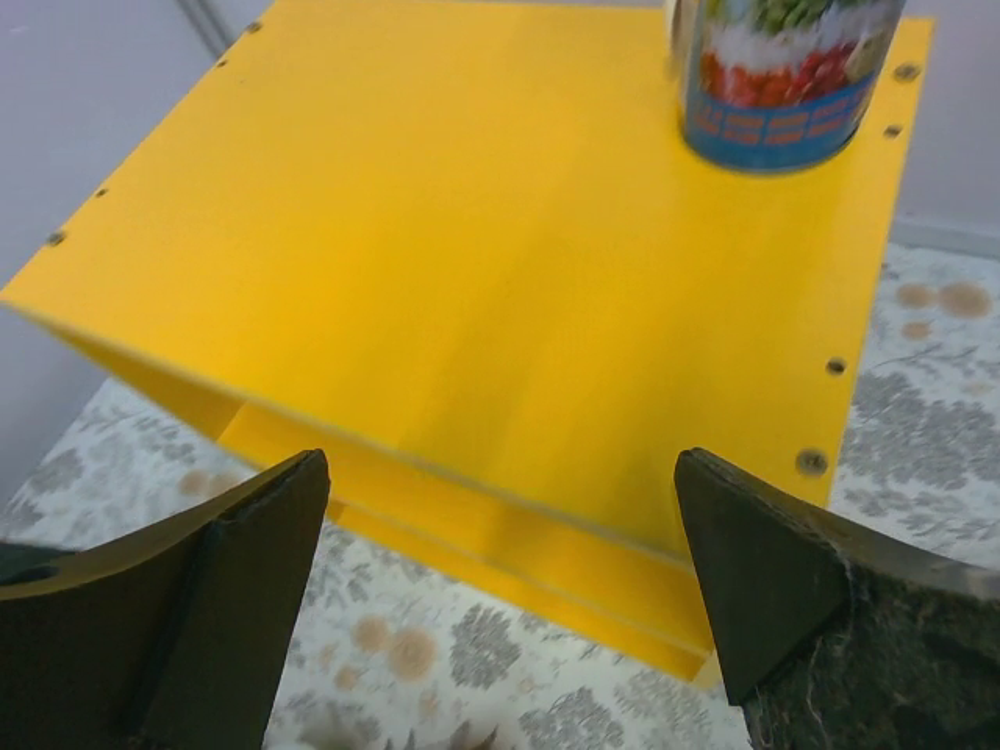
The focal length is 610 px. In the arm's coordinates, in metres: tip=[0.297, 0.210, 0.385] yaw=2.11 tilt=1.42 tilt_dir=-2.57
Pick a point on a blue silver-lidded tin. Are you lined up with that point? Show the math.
Blue silver-lidded tin: pixel (778, 74)
Going straight down, the gripper lands at: (527, 504)
Offset right in the picture ≈ 0.088 m
Offset up in the picture ≈ 0.114 m
Picture right, in the arm's axes = (cos(yaw), sin(yaw)) = (cos(2.11), sin(2.11)) = (-0.513, 0.858)
Picture up, in the arm's axes = (-sin(yaw), cos(yaw)) = (-0.858, -0.513)
Move = offset right · picture right + offset up · picture up = 0.088 · (-0.513, 0.858) + 0.114 · (-0.858, -0.513) = (-0.143, 0.017) m
Target = tip + move = (0.297, 0.210) + (-0.143, 0.017) = (0.154, 0.227) m
Length of the move = √((-0.143)² + 0.017²) = 0.144 m
Lined up (within 0.02 m)? 0.144 ≥ 0.02, so no
